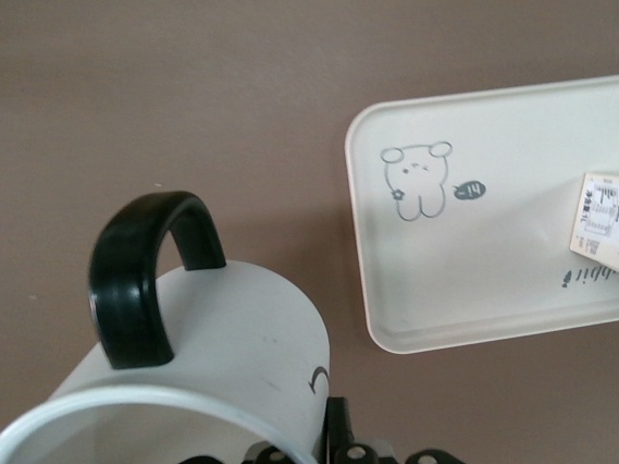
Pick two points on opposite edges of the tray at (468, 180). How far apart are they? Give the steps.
Actual size ≈ 22.1 cm
Edges: (517, 88), (546, 331)
Apparent size = sqrt((546 - 517)^2 + (331 - 88)^2) = 245 px
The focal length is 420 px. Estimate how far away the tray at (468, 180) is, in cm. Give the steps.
Distance = focal length * actual size / apparent size = 420 * 22.1 / 245 = 37.9 cm
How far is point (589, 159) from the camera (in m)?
0.36
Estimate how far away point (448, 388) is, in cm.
41.3
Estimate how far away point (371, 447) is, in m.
0.13
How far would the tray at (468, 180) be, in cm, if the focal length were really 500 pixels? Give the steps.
Distance = focal length * actual size / apparent size = 500 * 22.1 / 245 = 45.1 cm
